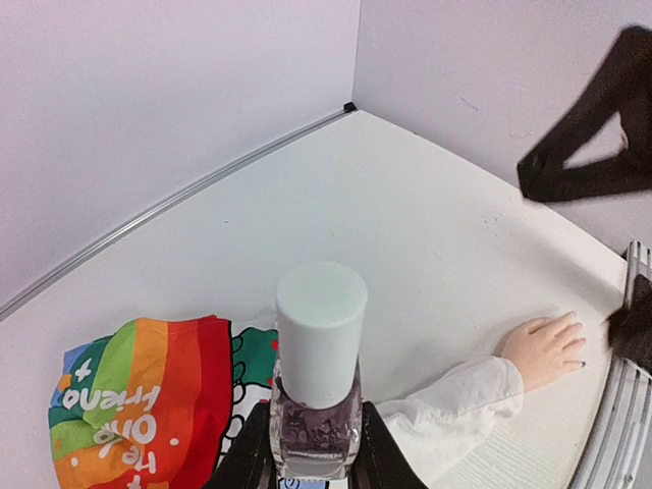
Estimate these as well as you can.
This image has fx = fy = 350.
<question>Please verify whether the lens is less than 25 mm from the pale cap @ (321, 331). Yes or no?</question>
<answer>no</answer>
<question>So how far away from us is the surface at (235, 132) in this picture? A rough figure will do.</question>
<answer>64 cm</answer>
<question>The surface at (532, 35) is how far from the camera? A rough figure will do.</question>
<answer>47 cm</answer>
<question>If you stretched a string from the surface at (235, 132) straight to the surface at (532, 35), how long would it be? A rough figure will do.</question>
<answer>59 cm</answer>
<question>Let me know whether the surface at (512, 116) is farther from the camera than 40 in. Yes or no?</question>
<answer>no</answer>
